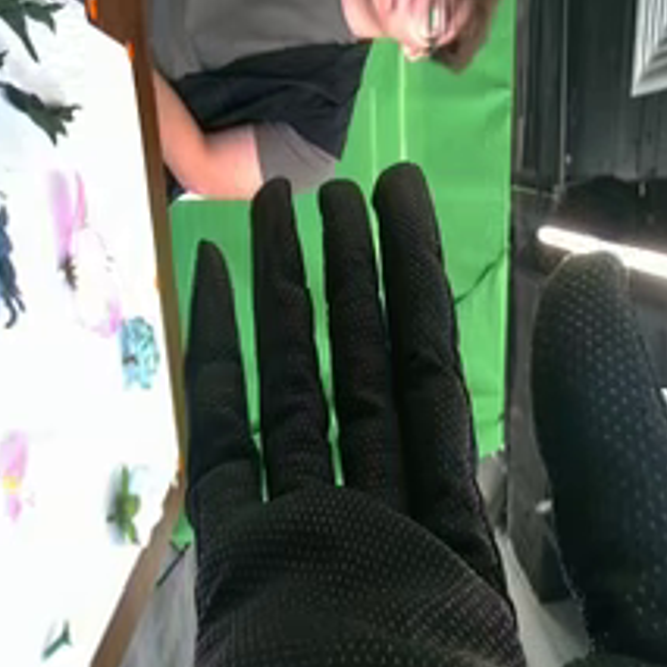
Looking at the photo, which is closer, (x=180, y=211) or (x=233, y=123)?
(x=233, y=123)

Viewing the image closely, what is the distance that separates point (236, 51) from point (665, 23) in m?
1.980

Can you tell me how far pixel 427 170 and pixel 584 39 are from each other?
1655 millimetres

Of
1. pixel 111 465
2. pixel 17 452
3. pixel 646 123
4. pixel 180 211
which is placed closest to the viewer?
pixel 17 452

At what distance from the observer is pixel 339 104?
872mm

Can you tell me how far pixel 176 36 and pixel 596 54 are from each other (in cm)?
250.5

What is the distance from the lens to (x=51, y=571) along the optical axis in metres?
0.252

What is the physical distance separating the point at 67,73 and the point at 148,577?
0.283 m

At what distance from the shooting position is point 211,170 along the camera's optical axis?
0.821m

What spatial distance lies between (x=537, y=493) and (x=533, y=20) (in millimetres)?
2003

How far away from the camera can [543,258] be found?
2.468m

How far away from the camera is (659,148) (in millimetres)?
1826

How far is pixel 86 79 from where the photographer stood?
321 mm

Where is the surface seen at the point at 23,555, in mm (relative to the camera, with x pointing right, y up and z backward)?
(-202, -81, -231)

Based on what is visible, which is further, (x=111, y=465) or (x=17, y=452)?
(x=111, y=465)

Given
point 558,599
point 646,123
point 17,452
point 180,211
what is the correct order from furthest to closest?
point 558,599
point 646,123
point 180,211
point 17,452

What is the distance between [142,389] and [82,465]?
102mm

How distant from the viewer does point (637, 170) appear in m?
1.965

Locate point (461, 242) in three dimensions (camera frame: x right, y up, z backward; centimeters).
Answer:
(53.7, 21.4, -147.0)

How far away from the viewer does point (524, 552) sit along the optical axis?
290.9 cm

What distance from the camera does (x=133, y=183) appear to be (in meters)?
0.392

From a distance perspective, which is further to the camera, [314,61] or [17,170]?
[314,61]

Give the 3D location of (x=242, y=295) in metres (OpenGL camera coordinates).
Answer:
(-0.368, 0.086, -1.443)
